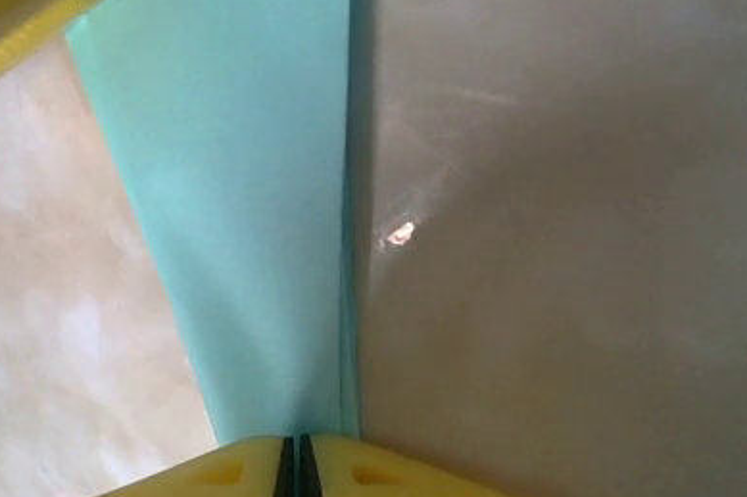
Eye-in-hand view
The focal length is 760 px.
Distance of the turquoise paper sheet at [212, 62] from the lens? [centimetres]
8

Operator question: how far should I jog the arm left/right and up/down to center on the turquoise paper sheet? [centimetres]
left 1 / up 5

